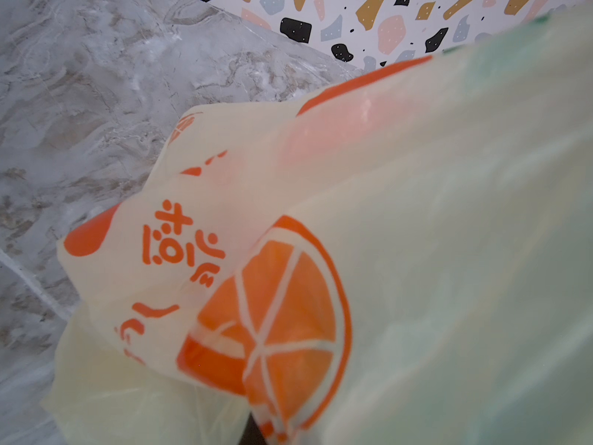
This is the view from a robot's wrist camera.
[INFO] the spot at pixel (479, 34) camera depth (cm): 49.6
[INFO] Euclidean distance the spot at pixel (479, 34) to the spot at pixel (151, 138) (cm): 59.9
[INFO] the spot at pixel (509, 18) camera range (cm): 47.6
[INFO] depth at the spot at pixel (494, 15) (cm): 47.1
[INFO] the spot at pixel (113, 153) depth (cm): 24.6
[INFO] distance camera to the spot at pixel (151, 138) (cm): 26.9
[INFO] the spot at pixel (8, 63) depth from viewpoint (cm): 23.4
